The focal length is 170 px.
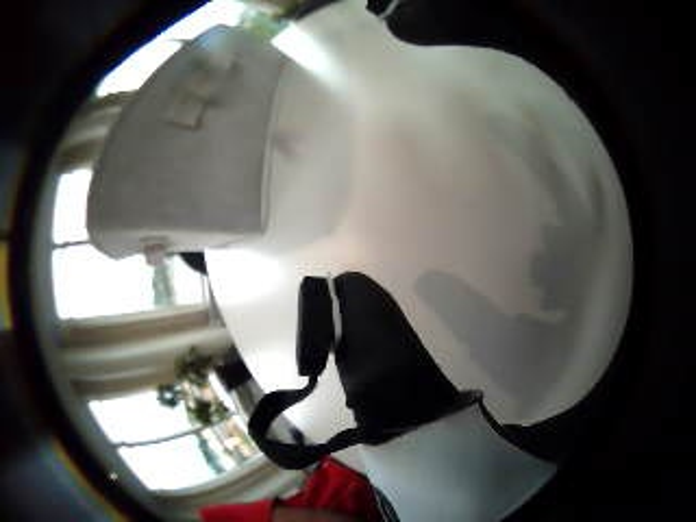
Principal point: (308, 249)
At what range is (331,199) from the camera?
140 mm

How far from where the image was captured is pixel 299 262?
16.5 cm

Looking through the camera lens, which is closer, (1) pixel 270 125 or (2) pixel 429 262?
(2) pixel 429 262

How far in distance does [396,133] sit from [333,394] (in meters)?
0.237

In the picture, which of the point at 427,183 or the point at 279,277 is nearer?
the point at 427,183

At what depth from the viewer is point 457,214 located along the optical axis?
79 mm

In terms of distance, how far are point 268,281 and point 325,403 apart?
155mm

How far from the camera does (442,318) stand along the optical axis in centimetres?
8.3

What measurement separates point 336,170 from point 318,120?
0.071 meters

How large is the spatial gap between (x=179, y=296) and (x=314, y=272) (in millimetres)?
2739

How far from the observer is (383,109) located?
0.342 ft

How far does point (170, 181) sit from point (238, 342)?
0.928 ft

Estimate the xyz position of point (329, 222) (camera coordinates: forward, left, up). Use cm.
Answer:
(14.2, -1.7, 2.3)

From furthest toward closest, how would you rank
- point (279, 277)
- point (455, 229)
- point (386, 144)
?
point (279, 277) > point (386, 144) > point (455, 229)

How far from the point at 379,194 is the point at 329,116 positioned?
0.104 metres

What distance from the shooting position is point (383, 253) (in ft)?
0.365

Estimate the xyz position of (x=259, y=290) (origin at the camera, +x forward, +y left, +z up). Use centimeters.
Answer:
(21.4, 6.5, -5.3)

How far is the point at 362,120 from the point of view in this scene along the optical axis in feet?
0.387

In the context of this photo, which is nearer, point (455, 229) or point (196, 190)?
point (455, 229)

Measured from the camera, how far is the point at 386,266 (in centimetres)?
11.0

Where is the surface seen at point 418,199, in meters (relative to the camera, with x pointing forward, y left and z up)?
(0.095, -0.071, 0.033)

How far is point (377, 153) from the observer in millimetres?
112

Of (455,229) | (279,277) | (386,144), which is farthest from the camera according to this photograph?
(279,277)
